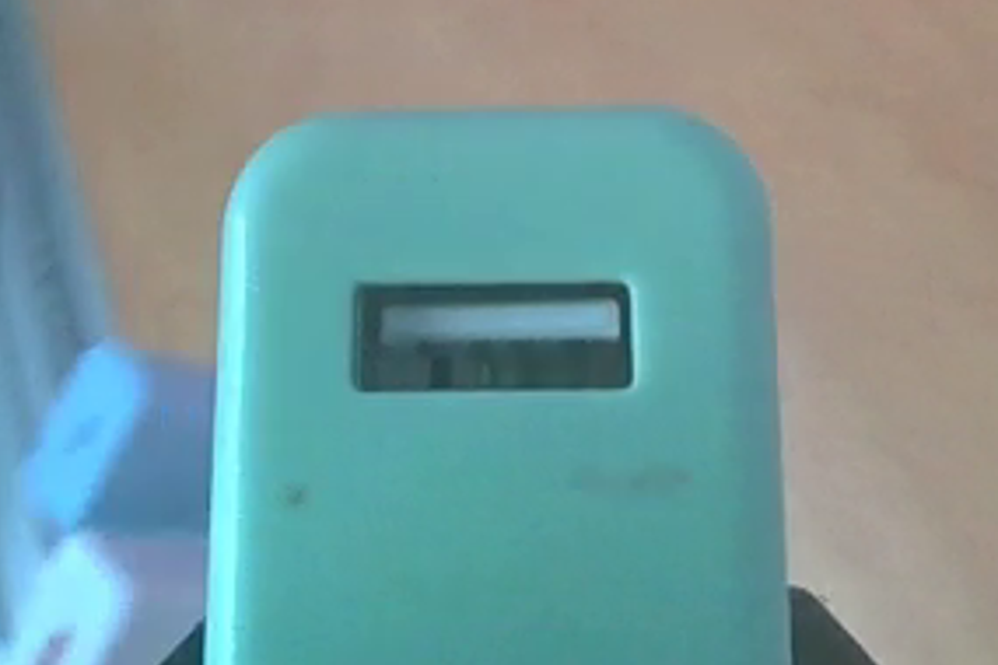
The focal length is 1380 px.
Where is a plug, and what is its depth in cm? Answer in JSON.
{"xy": [491, 551], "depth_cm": 6.4}
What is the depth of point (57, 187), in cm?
47.9
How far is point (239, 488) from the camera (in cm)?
6.6
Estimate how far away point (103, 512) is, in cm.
31.8
